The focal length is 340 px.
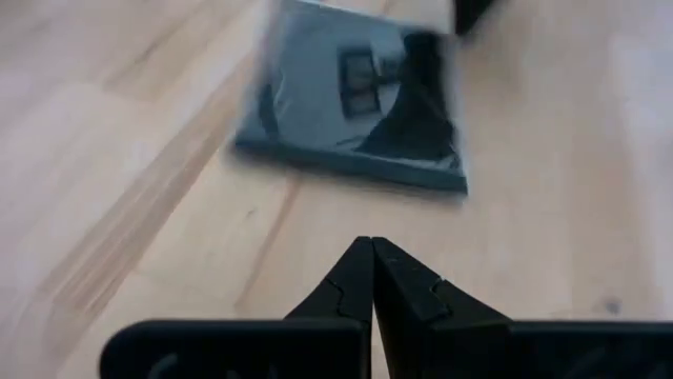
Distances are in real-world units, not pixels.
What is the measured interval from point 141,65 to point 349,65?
0.134 meters

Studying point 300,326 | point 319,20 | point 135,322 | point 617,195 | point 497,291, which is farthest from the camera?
point 319,20

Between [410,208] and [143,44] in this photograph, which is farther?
[143,44]

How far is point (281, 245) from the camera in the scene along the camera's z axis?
0.534 ft

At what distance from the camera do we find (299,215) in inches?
6.81

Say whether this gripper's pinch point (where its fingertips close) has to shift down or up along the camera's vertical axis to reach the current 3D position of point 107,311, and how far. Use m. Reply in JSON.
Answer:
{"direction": "down", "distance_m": 0.029}

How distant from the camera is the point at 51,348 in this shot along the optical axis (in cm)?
12.7

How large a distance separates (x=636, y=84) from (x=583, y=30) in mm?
78

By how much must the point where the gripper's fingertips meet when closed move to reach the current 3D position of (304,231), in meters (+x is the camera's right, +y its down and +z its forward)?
(-0.027, 0.001, 0.060)

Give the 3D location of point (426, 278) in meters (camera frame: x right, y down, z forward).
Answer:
(0.020, 0.019, 0.076)

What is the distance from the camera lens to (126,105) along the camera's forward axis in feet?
0.631

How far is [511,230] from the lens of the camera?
7.42 inches

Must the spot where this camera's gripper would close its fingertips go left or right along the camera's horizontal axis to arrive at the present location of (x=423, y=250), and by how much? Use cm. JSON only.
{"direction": "right", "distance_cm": 3.3}

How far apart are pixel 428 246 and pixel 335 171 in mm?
64

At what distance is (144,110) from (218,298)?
0.118 metres

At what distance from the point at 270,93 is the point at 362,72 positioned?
0.068 metres

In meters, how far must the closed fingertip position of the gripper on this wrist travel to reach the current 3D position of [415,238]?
0.074

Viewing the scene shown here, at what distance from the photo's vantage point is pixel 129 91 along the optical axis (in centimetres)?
19.8

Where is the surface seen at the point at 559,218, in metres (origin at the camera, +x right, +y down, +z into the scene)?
(0.130, 0.015, 0.199)

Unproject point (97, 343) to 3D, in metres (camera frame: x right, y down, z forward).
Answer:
(-0.092, 0.058, 0.130)

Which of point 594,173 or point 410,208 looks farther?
point 594,173

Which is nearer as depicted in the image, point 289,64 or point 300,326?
point 300,326

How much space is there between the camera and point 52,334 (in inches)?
5.08

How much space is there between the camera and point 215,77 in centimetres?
21.5

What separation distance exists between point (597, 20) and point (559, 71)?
0.121 metres

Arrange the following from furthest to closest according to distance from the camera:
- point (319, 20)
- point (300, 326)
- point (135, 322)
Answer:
point (319, 20) → point (135, 322) → point (300, 326)

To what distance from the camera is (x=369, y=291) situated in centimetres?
7.0
